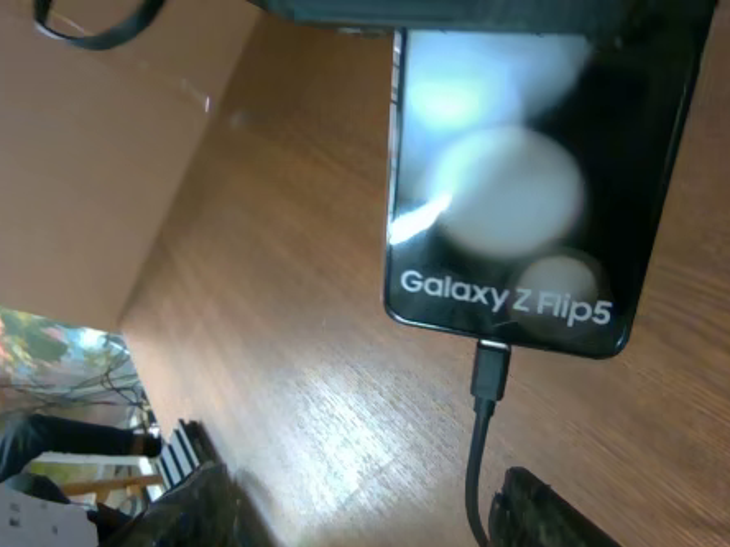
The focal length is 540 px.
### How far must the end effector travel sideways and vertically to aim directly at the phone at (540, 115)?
Right 42 mm, up 57 mm.

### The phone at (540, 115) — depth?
Roughly 131 mm.

